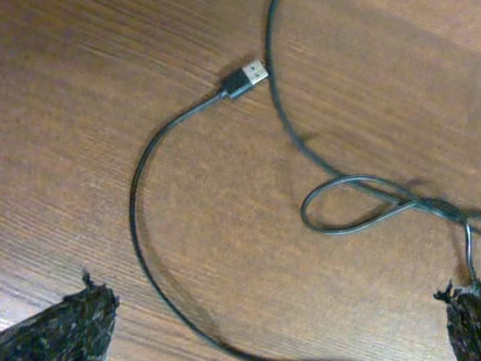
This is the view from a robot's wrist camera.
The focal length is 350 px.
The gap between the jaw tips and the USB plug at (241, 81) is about 16.8 cm.
